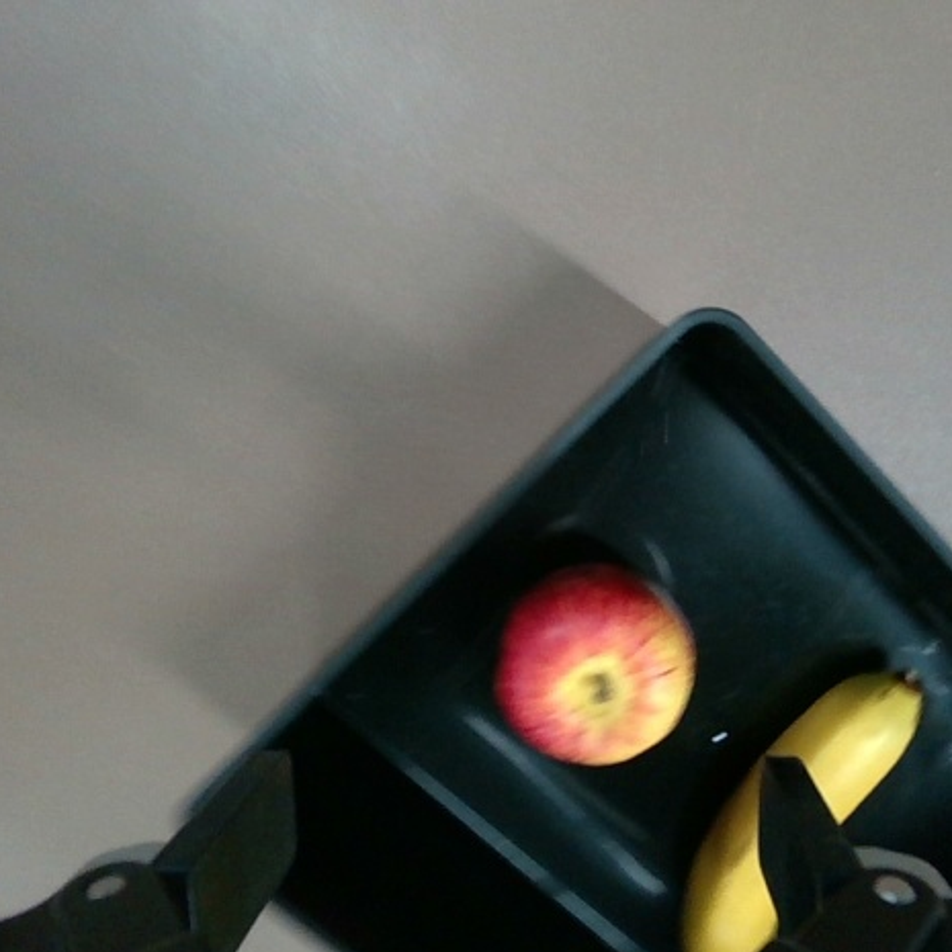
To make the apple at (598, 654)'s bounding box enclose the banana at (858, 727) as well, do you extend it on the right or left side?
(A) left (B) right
(B) right
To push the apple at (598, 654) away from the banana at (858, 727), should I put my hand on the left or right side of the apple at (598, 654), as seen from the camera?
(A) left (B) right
(B) right
